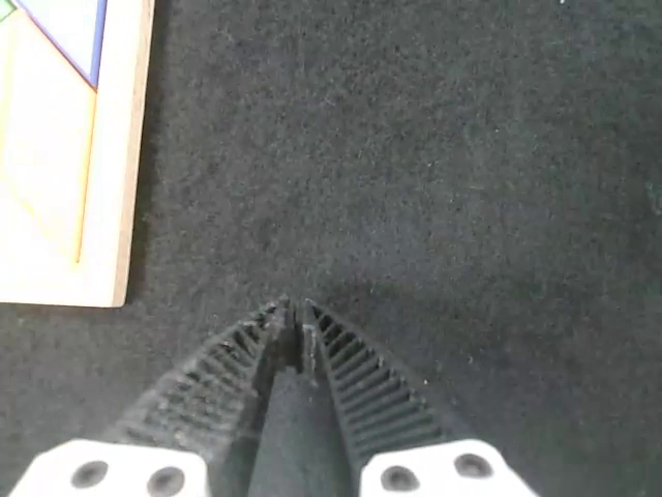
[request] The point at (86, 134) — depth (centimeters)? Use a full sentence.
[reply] The camera depth at the point at (86, 134) is 14.8 centimeters.
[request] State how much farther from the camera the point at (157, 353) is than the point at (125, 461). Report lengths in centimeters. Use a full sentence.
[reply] Taking the point at (125, 461) as the reference, the point at (157, 353) is farther away by 7.2 centimeters.
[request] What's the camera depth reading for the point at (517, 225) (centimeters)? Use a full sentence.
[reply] From the lens, the point at (517, 225) is about 14.9 centimeters away.
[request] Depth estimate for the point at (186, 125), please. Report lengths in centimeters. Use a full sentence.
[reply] In camera coordinates, the point at (186, 125) has a depth of 15.2 centimeters.
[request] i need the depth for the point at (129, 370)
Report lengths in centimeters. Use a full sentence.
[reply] The depth of the point at (129, 370) is 14.6 centimeters.
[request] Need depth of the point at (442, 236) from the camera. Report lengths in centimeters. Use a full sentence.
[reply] The point at (442, 236) sits 14.9 centimeters from the camera.
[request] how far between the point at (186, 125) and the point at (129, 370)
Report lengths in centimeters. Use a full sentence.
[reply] Taking depth into account, the point at (186, 125) and the point at (129, 370) are 8.0 centimeters apart.
